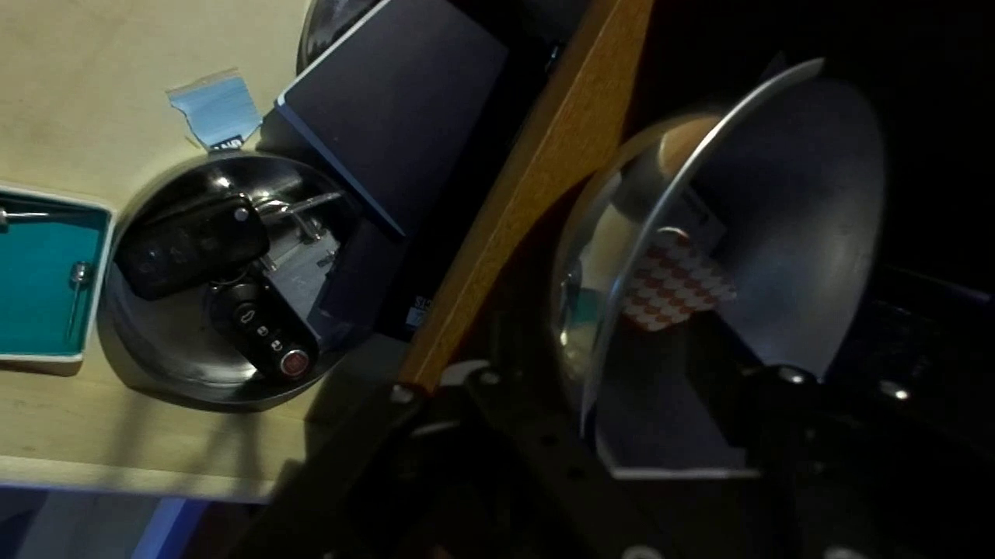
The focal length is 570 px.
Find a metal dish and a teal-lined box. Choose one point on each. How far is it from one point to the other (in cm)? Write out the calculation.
Metal dish: pixel (225, 387), depth ~ 31.1 cm
Teal-lined box: pixel (47, 288), depth ~ 24.4 cm
Offset across the image ~ 7.0 cm
Depth offset = 31.1 - 24.4 = 6.7 cm
Total distance = sqrt(offset across the image**2 + depth offset**2) = sqrt(7.0**2 + 6.7**2) = 9.7 cm
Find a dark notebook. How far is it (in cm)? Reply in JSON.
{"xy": [396, 100], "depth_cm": 29.7}
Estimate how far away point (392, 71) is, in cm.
29.1
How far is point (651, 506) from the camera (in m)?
0.087
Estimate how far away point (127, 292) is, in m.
0.268
